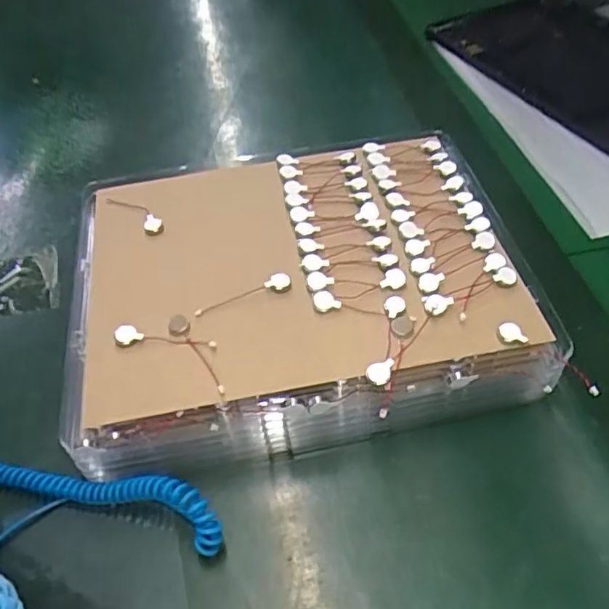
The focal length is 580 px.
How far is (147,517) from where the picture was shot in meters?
0.259

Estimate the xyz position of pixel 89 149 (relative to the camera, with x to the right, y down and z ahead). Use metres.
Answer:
(-0.154, -0.111, 0.414)

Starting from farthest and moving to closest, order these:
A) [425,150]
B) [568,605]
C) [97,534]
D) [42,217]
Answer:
[42,217], [425,150], [97,534], [568,605]

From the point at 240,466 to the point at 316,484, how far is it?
3.4 cm

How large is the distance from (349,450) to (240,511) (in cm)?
5.4

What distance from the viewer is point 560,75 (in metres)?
0.435

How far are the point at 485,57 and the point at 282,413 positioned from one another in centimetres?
34.8

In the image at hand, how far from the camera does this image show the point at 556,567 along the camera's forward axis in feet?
0.726

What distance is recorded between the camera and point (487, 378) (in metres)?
0.253

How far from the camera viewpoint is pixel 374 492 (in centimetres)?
24.4

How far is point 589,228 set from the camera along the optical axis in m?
0.343

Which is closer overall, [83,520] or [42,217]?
[83,520]

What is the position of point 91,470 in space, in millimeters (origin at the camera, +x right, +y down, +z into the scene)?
(-90, 70, 243)

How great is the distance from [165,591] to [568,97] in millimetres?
411

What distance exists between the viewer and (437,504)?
0.780 ft

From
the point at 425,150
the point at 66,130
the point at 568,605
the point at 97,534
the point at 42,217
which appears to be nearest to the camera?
the point at 568,605

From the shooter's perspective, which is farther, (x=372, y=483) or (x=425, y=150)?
(x=425, y=150)

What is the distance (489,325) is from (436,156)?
111 millimetres

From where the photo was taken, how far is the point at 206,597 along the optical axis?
0.223 meters

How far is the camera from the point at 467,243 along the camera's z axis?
0.274 metres

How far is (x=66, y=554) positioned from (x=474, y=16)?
47.3 cm

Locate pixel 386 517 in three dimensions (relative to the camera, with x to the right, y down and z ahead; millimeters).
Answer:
(34, 88, 237)
